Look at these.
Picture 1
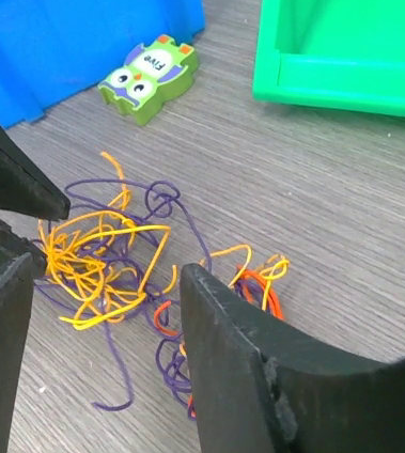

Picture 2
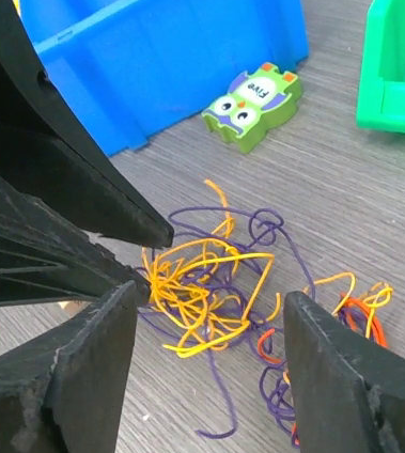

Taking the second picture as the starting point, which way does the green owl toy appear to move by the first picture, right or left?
left
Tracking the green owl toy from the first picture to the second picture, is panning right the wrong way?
no
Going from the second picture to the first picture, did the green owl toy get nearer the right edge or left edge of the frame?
left edge
